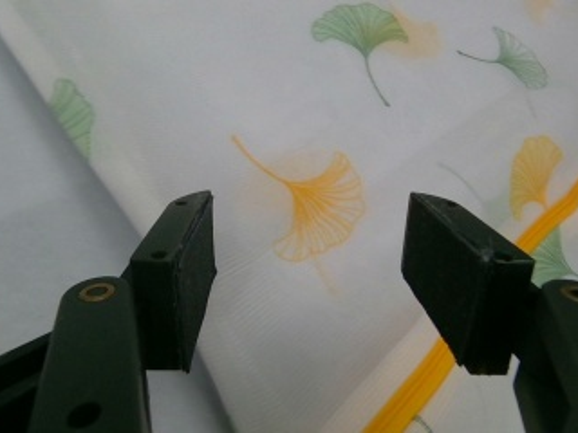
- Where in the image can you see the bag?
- (322,163)
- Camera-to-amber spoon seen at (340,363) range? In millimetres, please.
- no amber spoon in this image
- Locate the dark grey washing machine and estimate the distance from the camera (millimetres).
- not visible
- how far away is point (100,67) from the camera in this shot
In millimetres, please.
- about 153 mm
